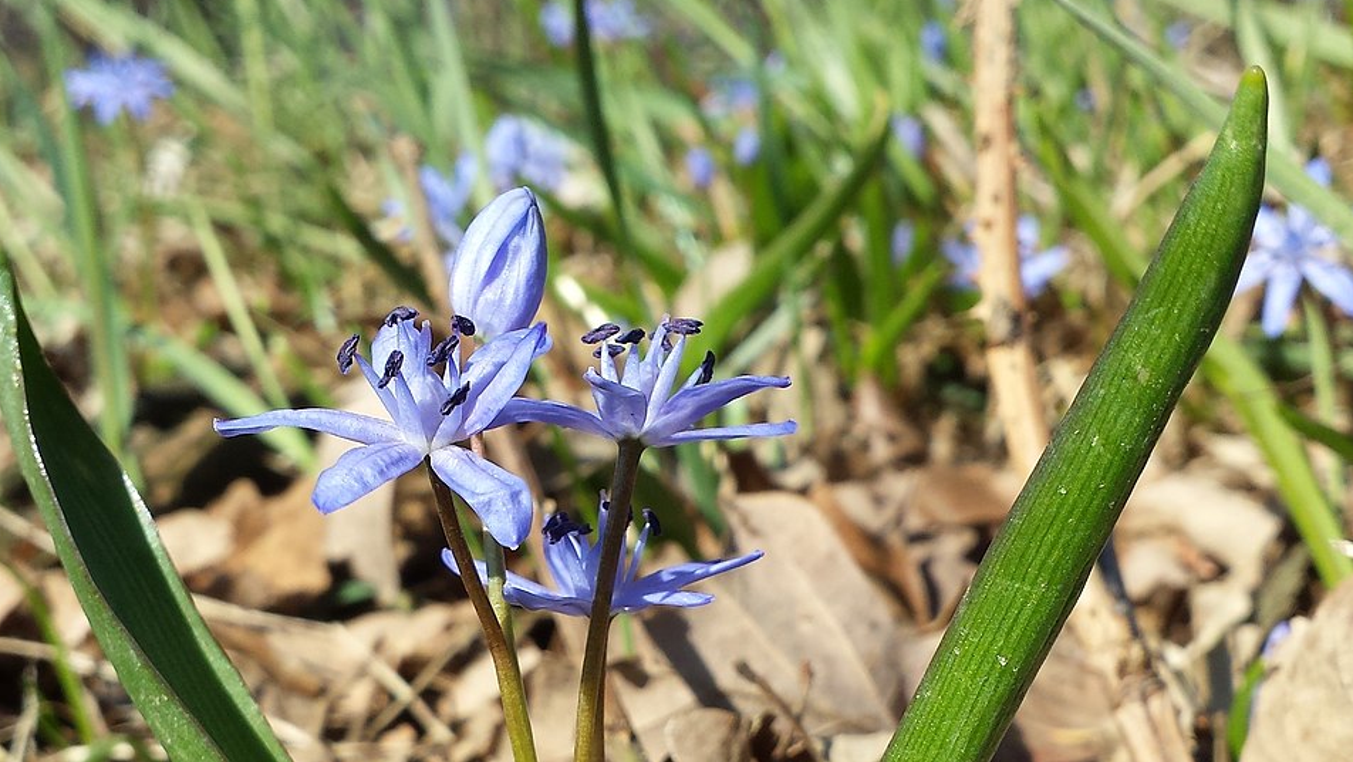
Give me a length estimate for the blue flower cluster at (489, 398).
46 mm
